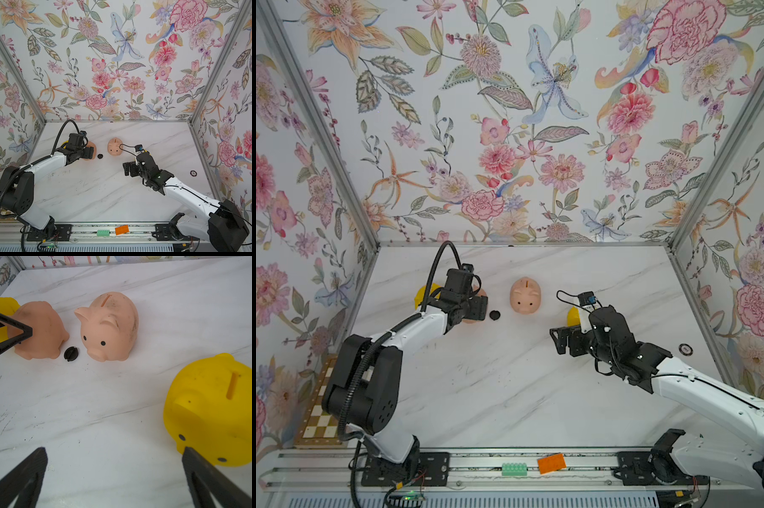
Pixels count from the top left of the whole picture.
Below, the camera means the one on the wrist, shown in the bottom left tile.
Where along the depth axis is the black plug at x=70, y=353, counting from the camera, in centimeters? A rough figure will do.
33 cm

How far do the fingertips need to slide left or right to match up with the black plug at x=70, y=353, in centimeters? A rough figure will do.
10 cm to the left

